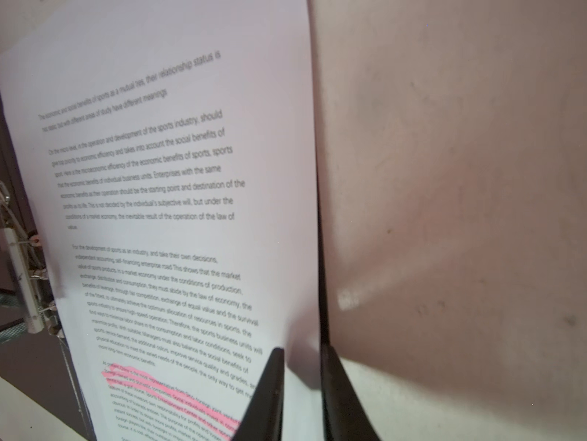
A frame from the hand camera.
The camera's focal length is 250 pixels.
estimated depth of the spot at pixel (99, 182) = 5.6 inches.
the spot at pixel (476, 425) camera distance = 3.2 inches.
the spot at pixel (495, 194) z-depth = 2.6 inches.
distance from camera to the spot at pixel (209, 338) = 5.1 inches.
distance camera to the spot at pixel (52, 232) = 7.1 inches.
